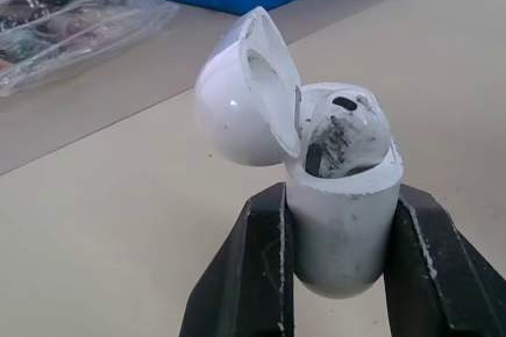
(1) Give me the width of the earbud at (348, 133), please. (in centimeters)
Solution: 1.4
(2) Please report the distance between the lens and the earbud at (348, 133). (in centimeters)
Solution: 7.2
